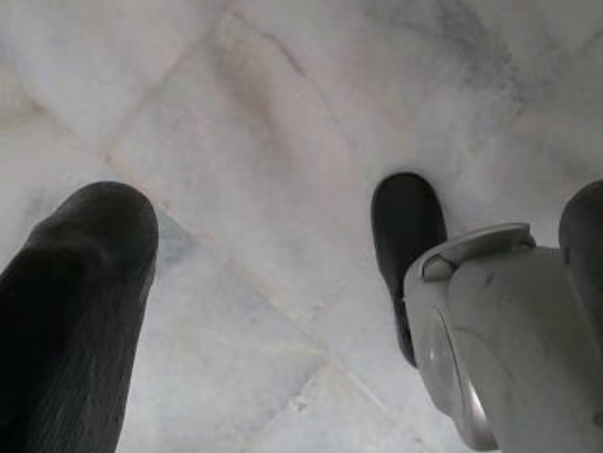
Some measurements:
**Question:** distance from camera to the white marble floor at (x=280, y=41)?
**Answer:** 59.6 cm

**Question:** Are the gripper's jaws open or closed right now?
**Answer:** They are open.

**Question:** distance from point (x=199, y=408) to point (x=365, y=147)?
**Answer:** 30.9 cm

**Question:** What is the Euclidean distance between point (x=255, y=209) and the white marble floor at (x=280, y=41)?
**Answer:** 16.4 cm

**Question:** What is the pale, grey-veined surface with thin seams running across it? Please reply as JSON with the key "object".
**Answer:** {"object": "marble tiled floor"}

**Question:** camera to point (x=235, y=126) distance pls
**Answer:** 61.2 cm

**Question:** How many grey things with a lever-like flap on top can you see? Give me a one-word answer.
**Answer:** One

